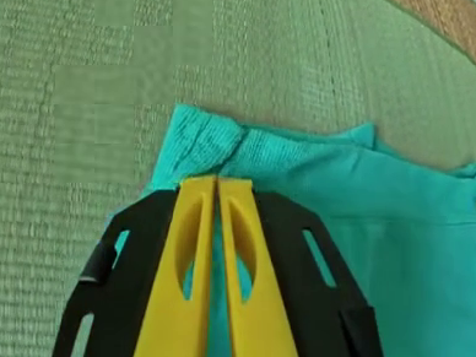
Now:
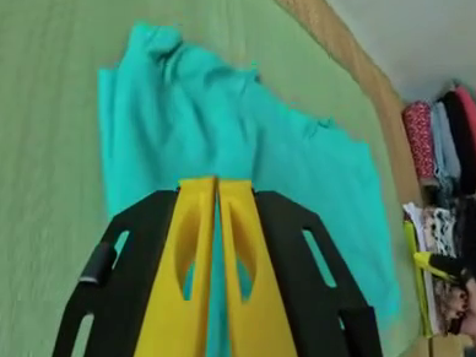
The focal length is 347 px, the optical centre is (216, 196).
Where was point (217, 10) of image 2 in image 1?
[310, 45]
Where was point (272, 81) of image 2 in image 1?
[397, 133]
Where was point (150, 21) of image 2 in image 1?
[198, 104]
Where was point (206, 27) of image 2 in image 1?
[293, 81]
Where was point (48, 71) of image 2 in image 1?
[38, 247]
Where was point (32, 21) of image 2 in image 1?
[9, 171]
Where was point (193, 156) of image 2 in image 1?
hidden
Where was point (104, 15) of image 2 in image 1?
[121, 120]
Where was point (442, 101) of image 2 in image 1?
out of view
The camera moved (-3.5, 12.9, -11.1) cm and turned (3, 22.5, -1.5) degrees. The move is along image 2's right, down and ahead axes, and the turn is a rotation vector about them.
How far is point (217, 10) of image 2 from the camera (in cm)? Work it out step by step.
In image 1: (310, 45)
Lens distortion: too large to triangulate
Depth by eye ~ 44.2 cm
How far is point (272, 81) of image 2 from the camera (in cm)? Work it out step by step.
In image 1: (397, 133)
Lens distortion: too large to triangulate
Depth by eye ~ 50.5 cm
